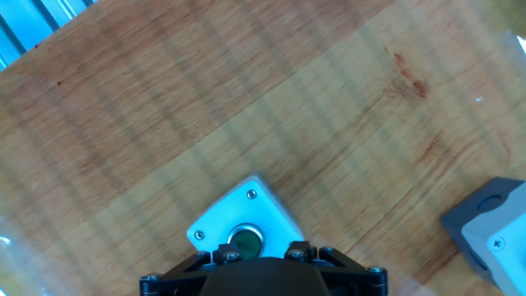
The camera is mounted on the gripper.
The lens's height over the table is 365 mm.
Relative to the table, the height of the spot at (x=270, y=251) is 76 mm.
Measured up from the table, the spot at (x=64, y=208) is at 0 mm.
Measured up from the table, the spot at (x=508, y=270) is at 83 mm.
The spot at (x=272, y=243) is 75 mm above the table.
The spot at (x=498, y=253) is 83 mm above the table.
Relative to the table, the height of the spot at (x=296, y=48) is 0 mm.
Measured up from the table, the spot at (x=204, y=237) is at 74 mm.
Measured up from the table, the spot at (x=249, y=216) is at 75 mm.
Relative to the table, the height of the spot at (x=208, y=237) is 74 mm.
